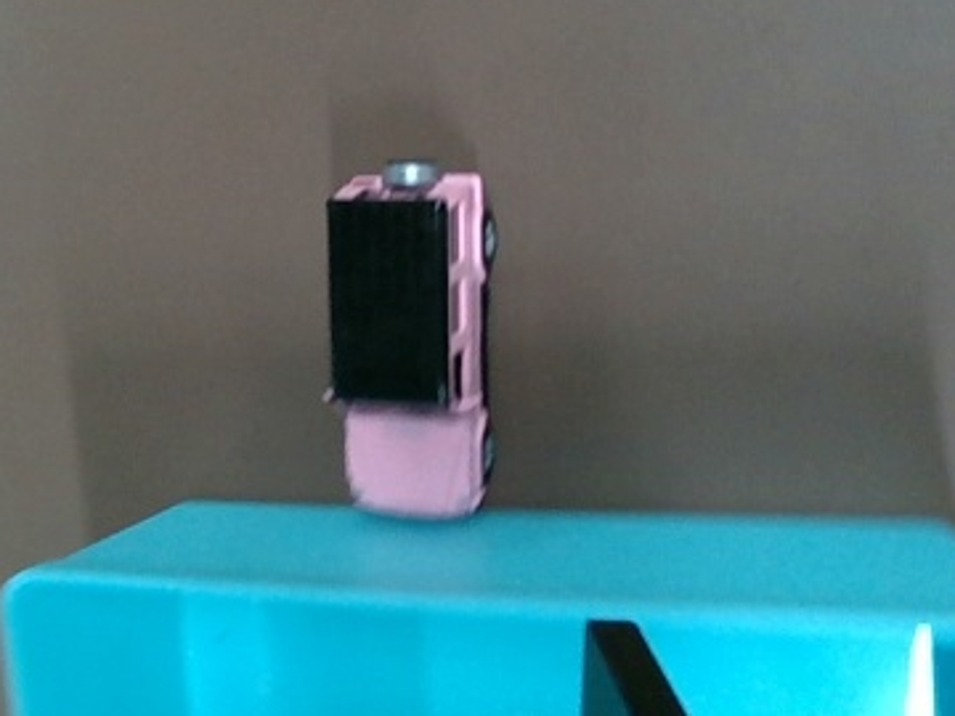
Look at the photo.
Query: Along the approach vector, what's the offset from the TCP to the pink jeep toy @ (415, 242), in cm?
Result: 18.4 centimeters
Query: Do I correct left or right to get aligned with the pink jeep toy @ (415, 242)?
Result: right
